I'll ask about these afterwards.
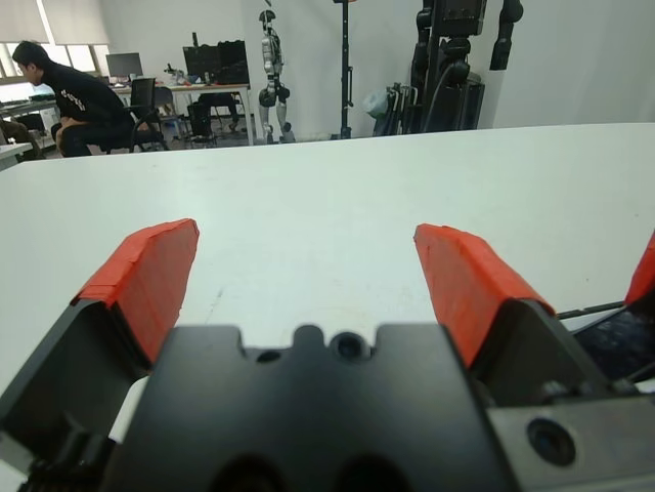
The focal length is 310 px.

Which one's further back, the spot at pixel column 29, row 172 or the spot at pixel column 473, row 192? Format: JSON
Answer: {"answer": "spot at pixel column 29, row 172"}
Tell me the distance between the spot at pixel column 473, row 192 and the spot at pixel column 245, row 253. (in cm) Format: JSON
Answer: {"answer_cm": 28.8}
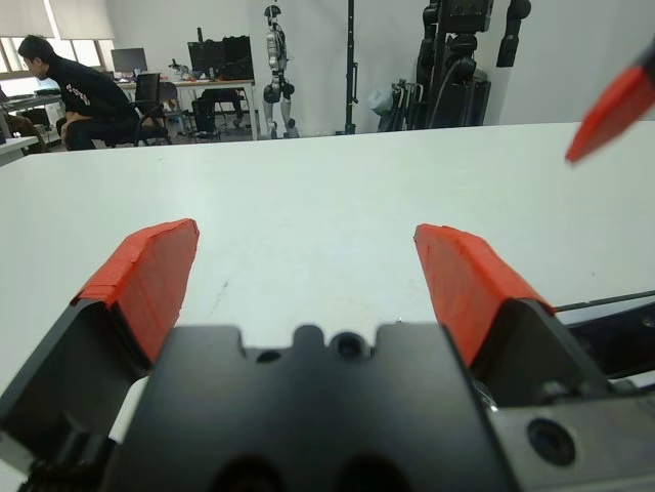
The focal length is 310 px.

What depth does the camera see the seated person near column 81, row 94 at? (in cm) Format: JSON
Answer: {"answer_cm": 193.6}
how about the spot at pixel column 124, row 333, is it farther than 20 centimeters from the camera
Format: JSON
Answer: {"answer": false}
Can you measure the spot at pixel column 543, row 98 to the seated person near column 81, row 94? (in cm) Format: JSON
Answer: {"answer_cm": 293.6}
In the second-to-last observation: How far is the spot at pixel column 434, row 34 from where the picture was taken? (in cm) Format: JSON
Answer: {"answer_cm": 147.5}
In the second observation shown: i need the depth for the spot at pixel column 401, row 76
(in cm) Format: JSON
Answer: {"answer_cm": 269.5}
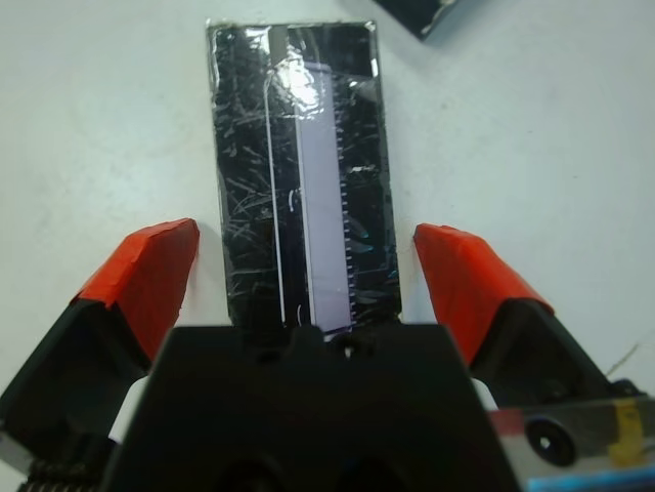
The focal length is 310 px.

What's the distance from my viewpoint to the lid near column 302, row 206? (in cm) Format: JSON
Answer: {"answer_cm": 10.5}
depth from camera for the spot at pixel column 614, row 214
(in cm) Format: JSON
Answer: {"answer_cm": 13.8}
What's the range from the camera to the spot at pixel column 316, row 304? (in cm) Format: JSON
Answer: {"answer_cm": 10.4}
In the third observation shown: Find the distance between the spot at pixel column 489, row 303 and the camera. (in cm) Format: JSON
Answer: {"answer_cm": 7.8}
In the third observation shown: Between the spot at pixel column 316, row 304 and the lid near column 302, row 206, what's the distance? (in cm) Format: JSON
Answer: {"answer_cm": 3.4}
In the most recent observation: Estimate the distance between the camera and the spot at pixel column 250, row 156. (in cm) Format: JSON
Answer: {"answer_cm": 10.4}
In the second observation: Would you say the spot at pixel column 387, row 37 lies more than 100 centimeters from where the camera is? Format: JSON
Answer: {"answer": true}
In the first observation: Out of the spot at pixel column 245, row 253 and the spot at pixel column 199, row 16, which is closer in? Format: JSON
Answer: {"answer": "spot at pixel column 245, row 253"}
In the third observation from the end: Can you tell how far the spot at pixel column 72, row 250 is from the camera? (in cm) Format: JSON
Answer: {"answer_cm": 29.3}
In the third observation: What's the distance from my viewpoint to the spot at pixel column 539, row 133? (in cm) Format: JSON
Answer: {"answer_cm": 13.7}
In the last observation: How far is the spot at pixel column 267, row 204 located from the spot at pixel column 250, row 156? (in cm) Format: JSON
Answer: {"answer_cm": 1.7}
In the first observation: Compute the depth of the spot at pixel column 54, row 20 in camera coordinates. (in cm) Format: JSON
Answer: {"answer_cm": 332.9}
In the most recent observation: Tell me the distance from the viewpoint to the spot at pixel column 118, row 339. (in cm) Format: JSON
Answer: {"answer_cm": 7.8}
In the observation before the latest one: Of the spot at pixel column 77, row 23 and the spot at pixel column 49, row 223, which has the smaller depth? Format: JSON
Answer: {"answer": "spot at pixel column 49, row 223"}
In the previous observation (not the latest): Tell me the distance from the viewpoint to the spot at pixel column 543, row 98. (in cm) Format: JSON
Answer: {"answer_cm": 192.9}
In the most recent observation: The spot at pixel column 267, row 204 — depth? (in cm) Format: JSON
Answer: {"answer_cm": 10.4}
